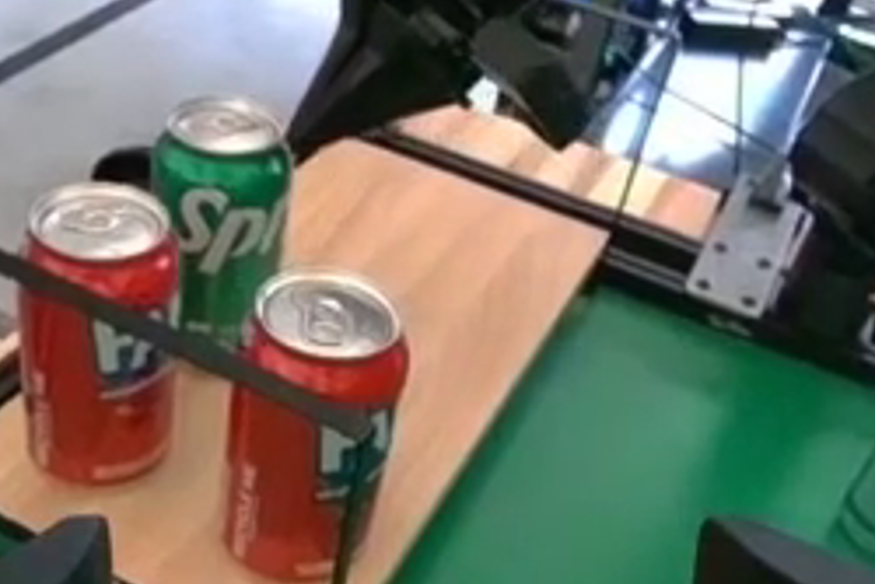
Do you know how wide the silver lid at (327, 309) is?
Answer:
52 millimetres
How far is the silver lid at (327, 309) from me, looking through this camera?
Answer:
428 millimetres
